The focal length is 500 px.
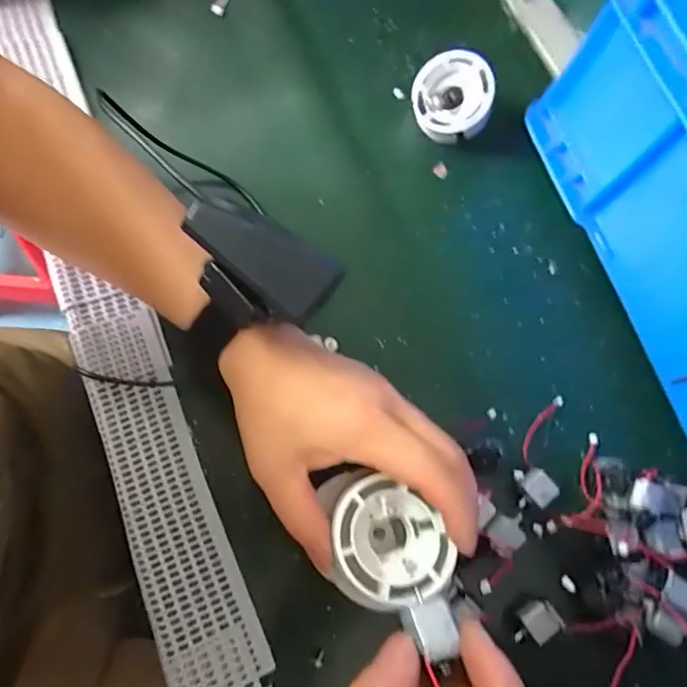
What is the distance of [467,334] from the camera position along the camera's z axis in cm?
35.5

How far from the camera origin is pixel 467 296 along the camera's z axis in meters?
0.370

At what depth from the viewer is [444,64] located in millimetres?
376

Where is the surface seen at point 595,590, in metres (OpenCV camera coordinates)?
(0.140, 0.141, 0.304)

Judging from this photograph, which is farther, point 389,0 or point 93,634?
point 389,0

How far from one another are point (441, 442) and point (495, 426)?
13.4cm

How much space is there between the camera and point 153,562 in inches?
10.72

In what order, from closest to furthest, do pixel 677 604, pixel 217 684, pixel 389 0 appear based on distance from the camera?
pixel 217 684 → pixel 677 604 → pixel 389 0

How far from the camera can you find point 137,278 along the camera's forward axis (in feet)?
0.822

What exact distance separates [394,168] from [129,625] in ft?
1.310

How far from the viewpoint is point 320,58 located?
427 millimetres

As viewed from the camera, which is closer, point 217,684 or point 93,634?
point 217,684

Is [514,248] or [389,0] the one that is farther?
[389,0]

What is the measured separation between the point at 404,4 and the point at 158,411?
38.4 cm

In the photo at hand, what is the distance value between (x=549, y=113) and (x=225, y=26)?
26.7 cm

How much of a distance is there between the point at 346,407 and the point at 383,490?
0.154 feet

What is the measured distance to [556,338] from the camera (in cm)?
36.6

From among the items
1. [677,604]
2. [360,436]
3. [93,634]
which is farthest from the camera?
[93,634]

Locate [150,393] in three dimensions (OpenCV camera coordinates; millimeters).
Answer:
(-122, 32, 301)

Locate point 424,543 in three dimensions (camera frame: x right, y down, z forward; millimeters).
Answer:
(35, 92, 236)

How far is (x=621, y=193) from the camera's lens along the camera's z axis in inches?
13.39

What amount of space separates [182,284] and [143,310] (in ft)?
0.345

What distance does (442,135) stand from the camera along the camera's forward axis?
388mm
